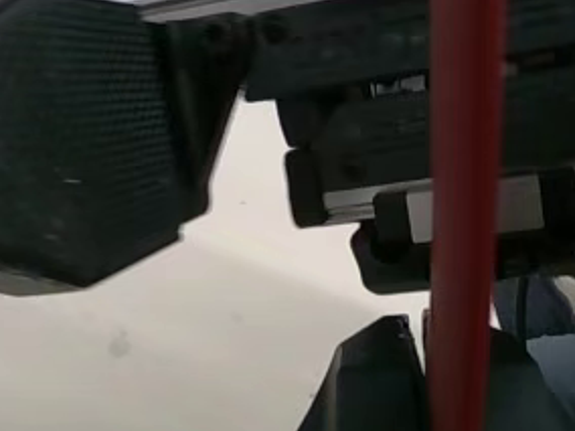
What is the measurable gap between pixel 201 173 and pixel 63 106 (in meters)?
0.027

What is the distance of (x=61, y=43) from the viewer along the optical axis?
0.261ft

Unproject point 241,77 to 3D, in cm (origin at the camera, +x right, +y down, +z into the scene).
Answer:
(-0.6, -1.8, 10.9)

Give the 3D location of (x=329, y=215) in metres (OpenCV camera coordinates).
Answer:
(0.006, 0.000, 0.113)

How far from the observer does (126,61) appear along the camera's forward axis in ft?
0.300

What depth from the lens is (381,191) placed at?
0.365 ft

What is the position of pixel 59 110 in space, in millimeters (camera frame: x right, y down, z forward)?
(-21, -10, 78)

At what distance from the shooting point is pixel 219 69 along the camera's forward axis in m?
0.105

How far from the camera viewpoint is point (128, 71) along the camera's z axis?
0.300 ft

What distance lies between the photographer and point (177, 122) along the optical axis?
10.0 cm

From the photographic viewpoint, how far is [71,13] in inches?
3.21

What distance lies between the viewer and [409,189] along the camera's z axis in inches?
4.35

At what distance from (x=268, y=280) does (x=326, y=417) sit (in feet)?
1.060

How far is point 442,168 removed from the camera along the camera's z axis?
56 mm
